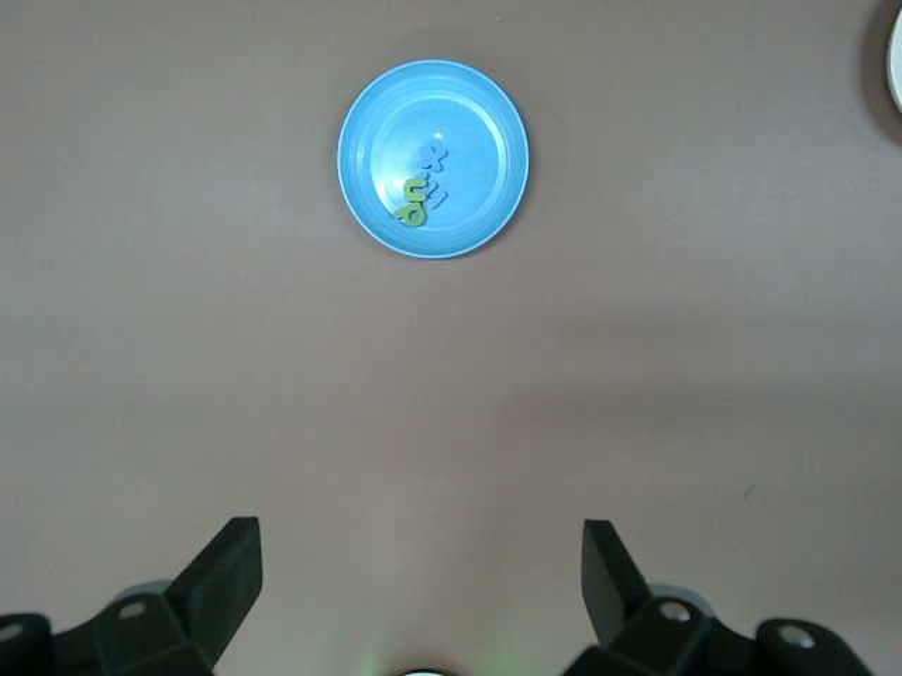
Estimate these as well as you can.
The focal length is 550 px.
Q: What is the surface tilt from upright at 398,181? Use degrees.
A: 89 deg
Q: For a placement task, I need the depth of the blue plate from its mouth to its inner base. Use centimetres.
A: 1.8 cm
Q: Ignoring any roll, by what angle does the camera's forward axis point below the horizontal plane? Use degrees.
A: 81 deg
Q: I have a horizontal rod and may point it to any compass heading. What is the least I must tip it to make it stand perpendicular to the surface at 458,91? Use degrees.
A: 63 deg
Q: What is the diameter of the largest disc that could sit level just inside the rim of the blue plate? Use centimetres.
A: 18.6 cm
